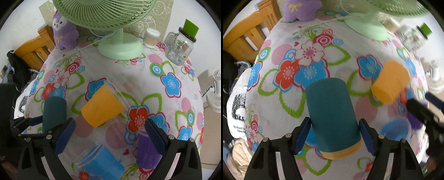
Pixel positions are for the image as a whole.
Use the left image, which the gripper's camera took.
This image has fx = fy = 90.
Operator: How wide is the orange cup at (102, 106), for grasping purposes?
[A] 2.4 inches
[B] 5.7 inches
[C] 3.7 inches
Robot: [A] 2.4 inches
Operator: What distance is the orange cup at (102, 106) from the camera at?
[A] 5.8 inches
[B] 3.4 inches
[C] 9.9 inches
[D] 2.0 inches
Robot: [A] 5.8 inches
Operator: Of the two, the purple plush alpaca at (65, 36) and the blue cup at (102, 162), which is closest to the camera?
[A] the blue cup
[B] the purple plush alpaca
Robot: [A] the blue cup
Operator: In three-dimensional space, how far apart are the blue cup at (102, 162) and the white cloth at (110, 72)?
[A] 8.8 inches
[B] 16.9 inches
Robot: [A] 8.8 inches
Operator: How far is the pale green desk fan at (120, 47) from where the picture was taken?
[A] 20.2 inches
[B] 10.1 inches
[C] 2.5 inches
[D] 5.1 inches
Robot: [B] 10.1 inches
